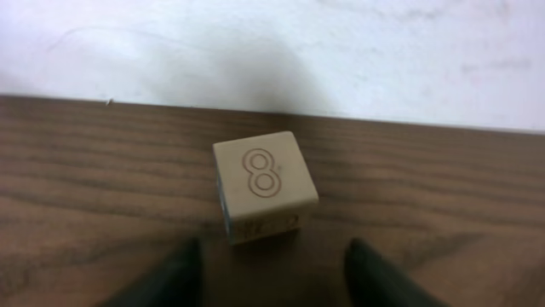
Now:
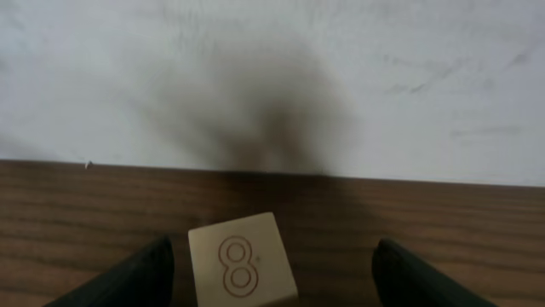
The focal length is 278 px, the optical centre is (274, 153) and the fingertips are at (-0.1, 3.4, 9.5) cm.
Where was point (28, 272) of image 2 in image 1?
[63, 190]
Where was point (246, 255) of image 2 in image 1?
[269, 164]
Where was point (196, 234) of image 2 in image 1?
[221, 146]
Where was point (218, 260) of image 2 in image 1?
[243, 167]
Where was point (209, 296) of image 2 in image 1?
[236, 196]
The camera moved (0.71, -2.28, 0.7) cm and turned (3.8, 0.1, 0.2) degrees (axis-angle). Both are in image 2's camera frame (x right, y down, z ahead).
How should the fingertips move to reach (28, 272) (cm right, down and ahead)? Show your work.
Same point in image 1: (63, 190)
Lens distortion: small
With the camera's turn undone = (63, 190) rotated by (-3.8, -0.1, -0.2) degrees = (60, 210)
Parallax in y = 210 - 272 = -62 px
Pixels from centre = 210 - 153 = 57 px
Depth = (focal length * move down - pixels from centre * move ahead) / parallax = (278 * (-2.28) - 57 * 0.7) / (-62) = (-633.84 - 39.9) / (-62) = -673.74 / (-62) = 10.9 cm
Right of the camera: about -9.8 cm
Down from the camera: about 4.7 cm
From the fingertips = (right, down, depth) - fingertips = (-9.8, 4.7, 10.9) - (-0.1, 3.4, 9.5) = (-9.7, 1.3, 1.4) cm
Would the fingertips close on that exact spot? no
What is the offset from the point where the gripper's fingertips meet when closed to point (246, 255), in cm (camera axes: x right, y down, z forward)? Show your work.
Same point in image 1: (269, 164)
Lens distortion: small
With the camera's turn undone = (269, 164) rotated by (-3.8, -0.1, -0.2) degrees = (269, 183)
Parallax in y = 183 - 255 = -72 px
Pixels from centre = 183 - 153 = 30 px
Depth = (focal length * move down - pixels from centre * move ahead) / parallax = (278 * (-2.28) - 30 * 0.7) / (-72) = (-633.84 - 21) / (-72) = -654.84 / (-72) = 9.1 cm
Right of the camera = (x - centre x) * depth / focal length = (246 - 274) * 9.1 / 278 = -0.9 cm
Down from the camera = (y - centre y) * depth / focal length = (255 - 153) * 9.1 / 278 = 3.3 cm
From the fingertips = (right, down, depth) - fingertips = (-0.9, 3.3, 9.1) - (-0.1, 3.4, 9.5) = (-0.8, -0.1, -0.4) cm
Would the fingertips close on that exact spot? yes
